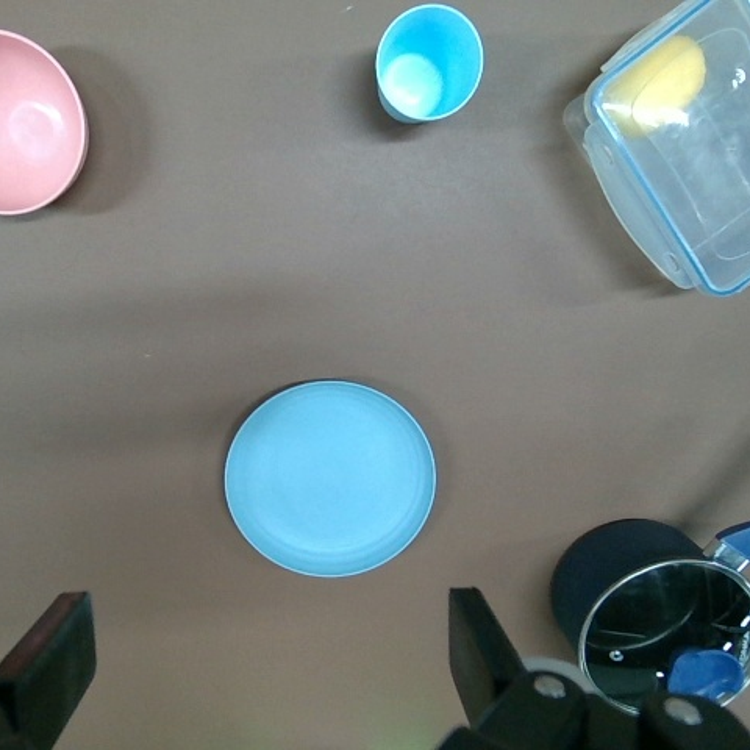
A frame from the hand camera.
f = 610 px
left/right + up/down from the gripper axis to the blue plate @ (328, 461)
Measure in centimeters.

It's 3.0 cm right and 6.9 cm down in the gripper's frame.

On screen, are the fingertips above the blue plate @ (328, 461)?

No.

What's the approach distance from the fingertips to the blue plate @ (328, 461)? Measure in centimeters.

41.2 cm.

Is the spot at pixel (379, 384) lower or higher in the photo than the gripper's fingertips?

The spot at pixel (379, 384) is higher in the photo.

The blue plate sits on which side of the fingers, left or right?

It's right for the blue plate.

